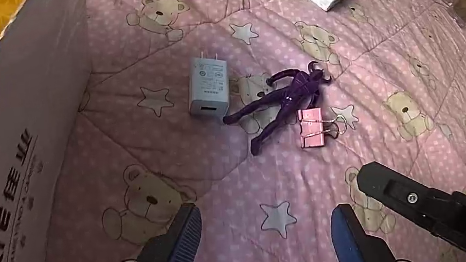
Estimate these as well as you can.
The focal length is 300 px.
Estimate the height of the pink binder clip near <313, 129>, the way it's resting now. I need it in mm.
16

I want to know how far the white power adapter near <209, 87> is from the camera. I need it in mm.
225

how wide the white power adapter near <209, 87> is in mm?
30

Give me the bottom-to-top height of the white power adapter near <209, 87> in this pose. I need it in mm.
18

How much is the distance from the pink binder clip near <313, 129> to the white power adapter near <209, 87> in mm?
93

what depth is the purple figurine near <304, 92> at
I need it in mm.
265

